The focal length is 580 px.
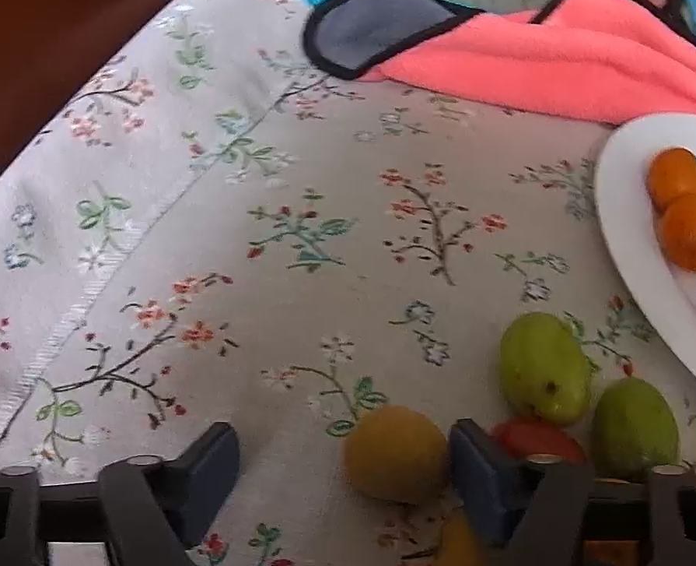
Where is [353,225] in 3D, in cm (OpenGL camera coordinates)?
(0.2, 2.2, -22.4)

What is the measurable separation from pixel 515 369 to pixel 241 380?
8.6cm

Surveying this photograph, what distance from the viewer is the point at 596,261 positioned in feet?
0.728

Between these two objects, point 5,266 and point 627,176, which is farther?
point 627,176

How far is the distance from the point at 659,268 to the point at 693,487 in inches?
5.88

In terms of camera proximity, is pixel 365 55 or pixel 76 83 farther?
pixel 365 55

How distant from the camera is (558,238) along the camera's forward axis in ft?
0.747

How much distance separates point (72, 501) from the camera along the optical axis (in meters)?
0.088

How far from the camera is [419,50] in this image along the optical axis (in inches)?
10.56

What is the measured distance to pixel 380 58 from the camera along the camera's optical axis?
0.272 meters

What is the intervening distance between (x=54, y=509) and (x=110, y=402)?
9.2cm

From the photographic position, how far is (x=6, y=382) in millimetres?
172

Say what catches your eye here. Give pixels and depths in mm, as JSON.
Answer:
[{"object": "yellow-brown fruit", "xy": [396, 455], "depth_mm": 149}]

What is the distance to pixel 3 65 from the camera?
17.9cm

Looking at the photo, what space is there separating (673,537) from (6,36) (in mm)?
241

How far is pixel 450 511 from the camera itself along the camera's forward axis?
0.158 m

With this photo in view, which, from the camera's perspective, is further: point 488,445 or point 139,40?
point 139,40

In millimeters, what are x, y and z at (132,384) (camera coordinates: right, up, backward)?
(-70, -33, -179)
